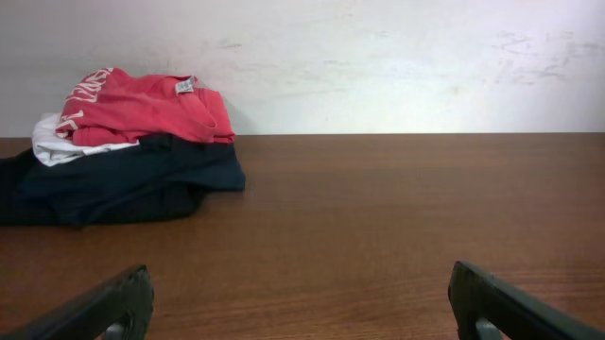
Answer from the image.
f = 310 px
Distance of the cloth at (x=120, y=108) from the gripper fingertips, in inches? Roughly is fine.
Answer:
Around 16 inches, I'd say.
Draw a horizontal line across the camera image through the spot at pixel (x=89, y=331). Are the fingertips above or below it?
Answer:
The fingertips appear above the spot at pixel (x=89, y=331) in the camera image.
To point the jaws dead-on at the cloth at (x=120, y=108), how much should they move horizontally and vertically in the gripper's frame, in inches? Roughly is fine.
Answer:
The gripper should go 9 inches left and 1 inch down.
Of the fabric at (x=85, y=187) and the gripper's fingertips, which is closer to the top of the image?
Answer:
The fabric at (x=85, y=187) is closer to the top edge than the gripper's fingertips.
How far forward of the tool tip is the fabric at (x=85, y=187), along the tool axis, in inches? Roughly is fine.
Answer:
The fabric at (x=85, y=187): 9 inches.
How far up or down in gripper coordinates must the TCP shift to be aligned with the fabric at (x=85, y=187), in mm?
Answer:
You'd move 98 millimeters down.
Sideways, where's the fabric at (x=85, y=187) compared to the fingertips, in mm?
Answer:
249 millimeters left.
